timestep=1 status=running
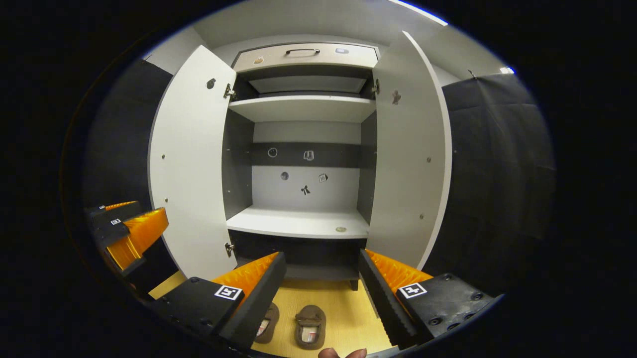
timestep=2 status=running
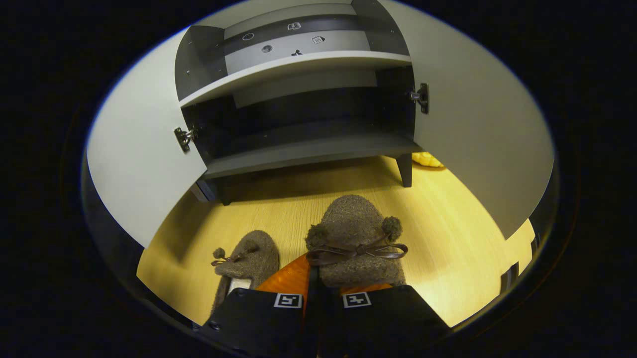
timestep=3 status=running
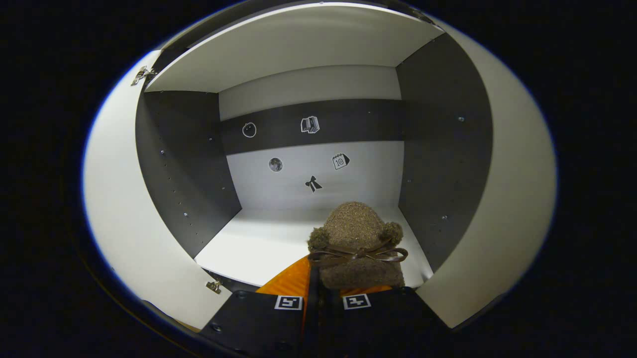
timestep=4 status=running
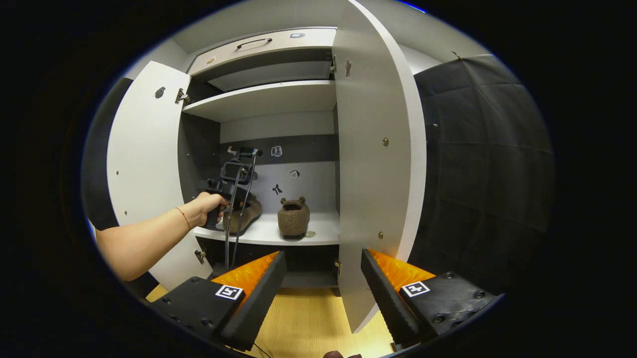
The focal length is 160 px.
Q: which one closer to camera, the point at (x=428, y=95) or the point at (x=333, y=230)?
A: The point at (x=333, y=230), I think.
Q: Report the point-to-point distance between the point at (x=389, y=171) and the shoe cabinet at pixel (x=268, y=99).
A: That's roughly 46.0 centimetres.
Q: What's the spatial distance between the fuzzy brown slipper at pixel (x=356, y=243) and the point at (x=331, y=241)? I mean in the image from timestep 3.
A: Somewhere around 2.0 centimetres.
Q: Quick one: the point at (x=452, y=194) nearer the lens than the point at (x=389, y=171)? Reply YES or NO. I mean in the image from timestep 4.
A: NO.
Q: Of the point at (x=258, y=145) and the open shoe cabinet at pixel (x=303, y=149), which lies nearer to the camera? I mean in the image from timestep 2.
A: Should be the open shoe cabinet at pixel (x=303, y=149).
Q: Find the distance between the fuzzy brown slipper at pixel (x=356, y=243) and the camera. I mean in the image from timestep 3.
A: Maybe 11.4 centimetres.
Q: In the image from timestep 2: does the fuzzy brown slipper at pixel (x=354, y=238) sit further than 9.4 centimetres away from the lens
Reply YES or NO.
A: YES.
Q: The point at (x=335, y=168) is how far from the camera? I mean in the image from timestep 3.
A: I'd estimate 41.2 centimetres.
